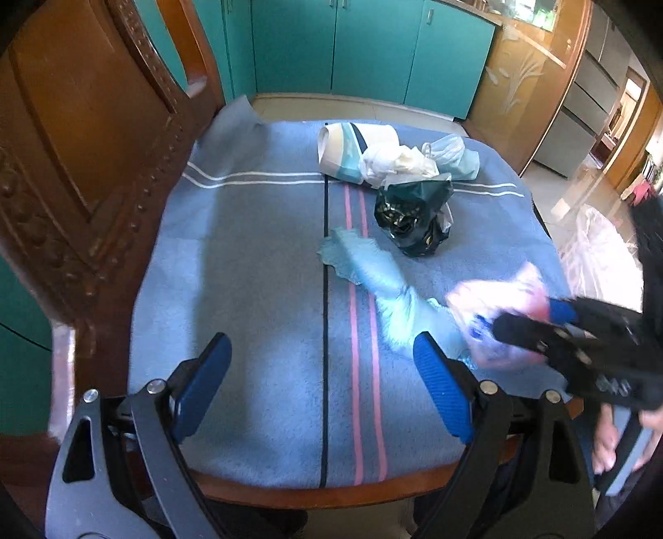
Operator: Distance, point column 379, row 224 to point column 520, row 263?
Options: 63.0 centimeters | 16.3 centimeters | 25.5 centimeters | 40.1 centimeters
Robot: 16.3 centimeters
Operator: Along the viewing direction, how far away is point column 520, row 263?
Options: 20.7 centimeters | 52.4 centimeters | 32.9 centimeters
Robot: 20.7 centimeters
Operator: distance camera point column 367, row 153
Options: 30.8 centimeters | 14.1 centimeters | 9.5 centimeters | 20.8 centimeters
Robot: 20.8 centimeters
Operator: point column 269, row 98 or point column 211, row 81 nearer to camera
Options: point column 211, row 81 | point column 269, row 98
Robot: point column 211, row 81
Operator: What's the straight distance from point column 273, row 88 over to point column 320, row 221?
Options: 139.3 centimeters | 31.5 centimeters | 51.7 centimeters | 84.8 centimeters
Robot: 139.3 centimeters
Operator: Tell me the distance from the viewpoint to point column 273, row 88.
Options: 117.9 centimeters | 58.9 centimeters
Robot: 117.9 centimeters
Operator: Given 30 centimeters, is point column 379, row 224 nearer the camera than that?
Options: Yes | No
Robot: Yes
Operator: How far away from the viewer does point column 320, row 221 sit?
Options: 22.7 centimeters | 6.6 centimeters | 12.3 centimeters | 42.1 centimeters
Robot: 22.7 centimeters
